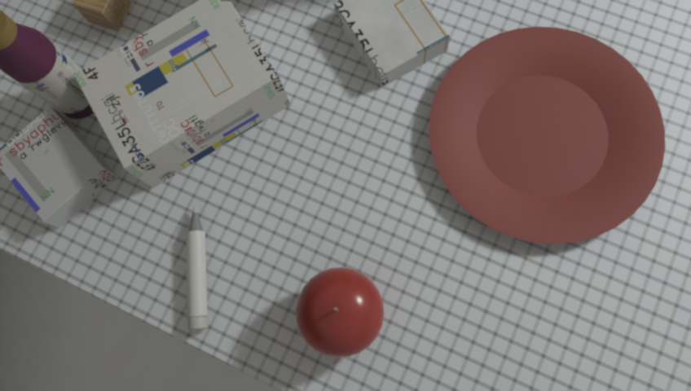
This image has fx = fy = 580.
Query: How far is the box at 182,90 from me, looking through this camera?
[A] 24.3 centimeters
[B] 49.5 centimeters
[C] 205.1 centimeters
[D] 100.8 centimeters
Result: [B] 49.5 centimeters
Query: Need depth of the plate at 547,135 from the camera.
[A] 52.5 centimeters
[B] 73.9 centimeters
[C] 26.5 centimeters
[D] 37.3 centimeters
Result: [A] 52.5 centimeters
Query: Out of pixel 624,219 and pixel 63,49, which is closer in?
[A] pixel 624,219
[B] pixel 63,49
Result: [A] pixel 624,219
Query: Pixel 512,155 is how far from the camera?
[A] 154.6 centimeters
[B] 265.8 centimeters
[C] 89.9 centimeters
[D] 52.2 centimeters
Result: [D] 52.2 centimeters
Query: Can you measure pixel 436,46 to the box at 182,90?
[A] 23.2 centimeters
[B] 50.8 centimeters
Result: [A] 23.2 centimeters
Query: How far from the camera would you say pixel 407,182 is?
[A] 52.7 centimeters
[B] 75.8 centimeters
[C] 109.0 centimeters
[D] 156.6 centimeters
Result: [A] 52.7 centimeters
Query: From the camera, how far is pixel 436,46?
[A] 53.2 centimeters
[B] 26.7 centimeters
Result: [A] 53.2 centimeters
